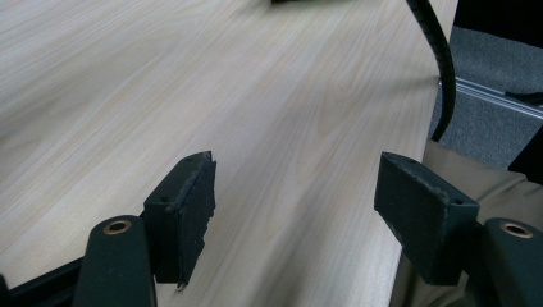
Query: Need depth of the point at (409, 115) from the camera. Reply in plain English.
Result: The range from the camera to the point at (409, 115) is 213 mm.
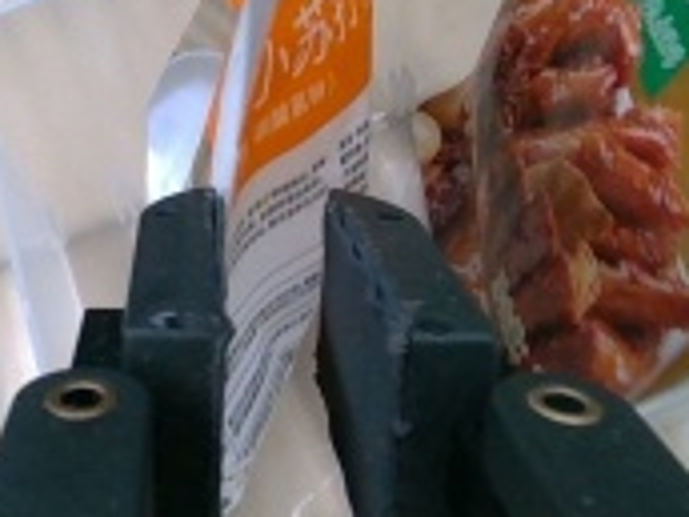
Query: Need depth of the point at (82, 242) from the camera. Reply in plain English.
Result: The range from the camera to the point at (82, 242) is 281 mm.
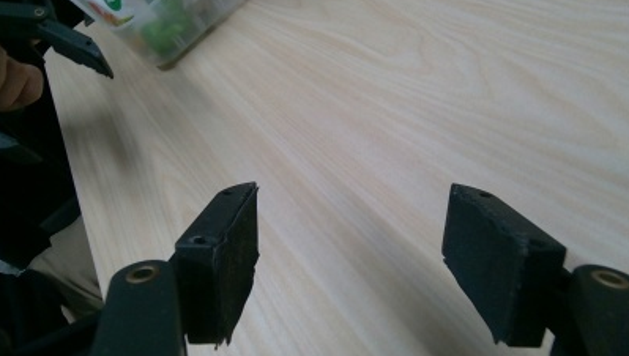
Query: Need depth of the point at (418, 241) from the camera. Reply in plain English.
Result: The range from the camera to the point at (418, 241) is 150 mm.
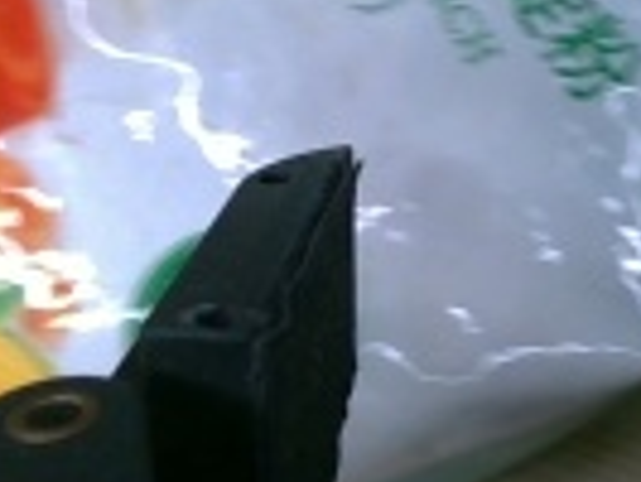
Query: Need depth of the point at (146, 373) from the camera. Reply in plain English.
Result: The range from the camera to the point at (146, 373) is 72 mm.
